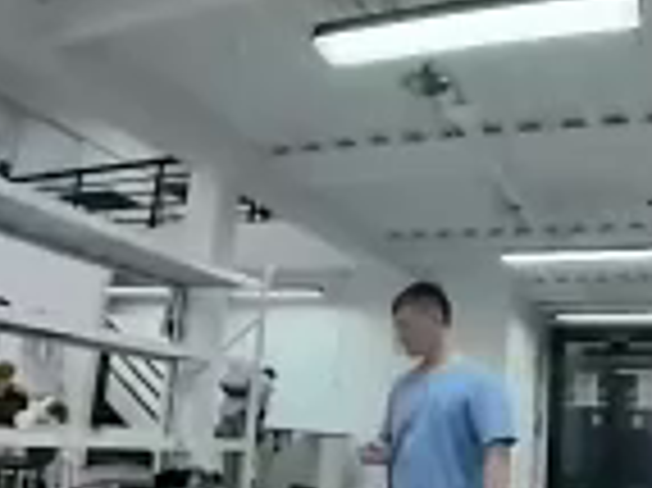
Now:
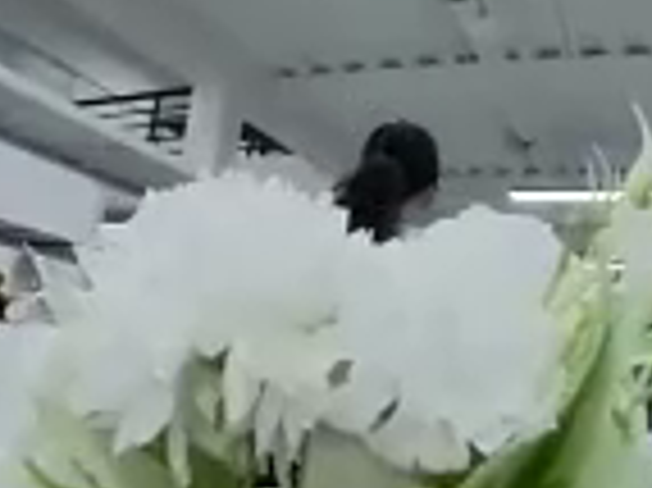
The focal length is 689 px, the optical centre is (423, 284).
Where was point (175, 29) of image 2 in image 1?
[171, 115]
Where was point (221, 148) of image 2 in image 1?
[221, 218]
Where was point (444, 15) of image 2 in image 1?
[424, 104]
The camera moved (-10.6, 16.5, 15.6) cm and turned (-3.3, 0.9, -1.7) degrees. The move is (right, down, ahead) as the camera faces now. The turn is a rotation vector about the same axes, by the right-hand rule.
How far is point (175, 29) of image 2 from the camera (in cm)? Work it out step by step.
Same point in image 1: (171, 115)
Lens distortion: too large to triangulate
Depth ≈ 335.0 cm
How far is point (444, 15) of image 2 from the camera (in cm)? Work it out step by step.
Same point in image 1: (424, 104)
Lens distortion: too large to triangulate
Depth ≈ 332.3 cm
